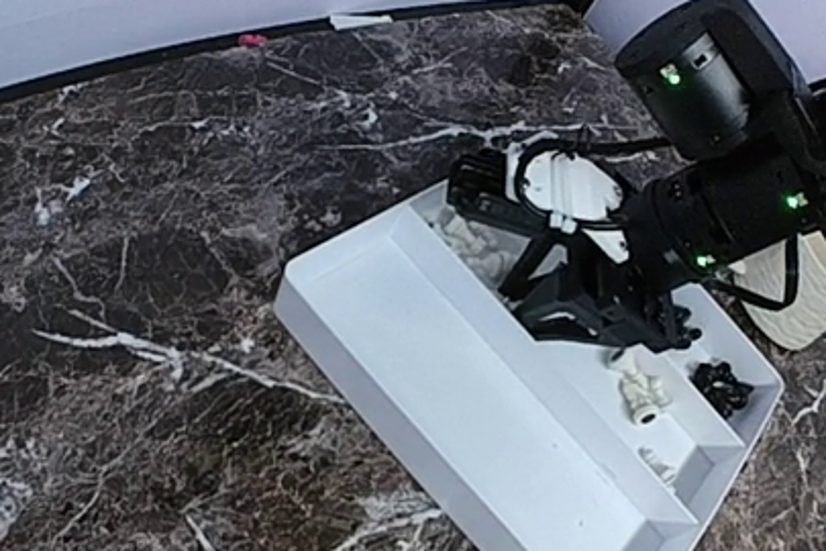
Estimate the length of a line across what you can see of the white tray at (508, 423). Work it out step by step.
Physical size ~ 26.7 cm
Edge pixels: (399, 207), (698, 537)
Size in the image = sqrt((698 - 399)**2 + (537 - 207)**2) = 445 px
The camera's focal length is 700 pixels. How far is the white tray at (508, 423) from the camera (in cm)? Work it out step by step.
Depth = focal length * physical size / size in the image = 700 * 26.7 / 445 = 42.0 cm
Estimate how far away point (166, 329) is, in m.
0.351
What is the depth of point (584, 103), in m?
0.635
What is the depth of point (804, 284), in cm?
51.1
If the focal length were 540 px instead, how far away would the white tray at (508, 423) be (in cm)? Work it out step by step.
Depth = focal length * physical size / size in the image = 540 * 26.7 / 445 = 32.4 cm
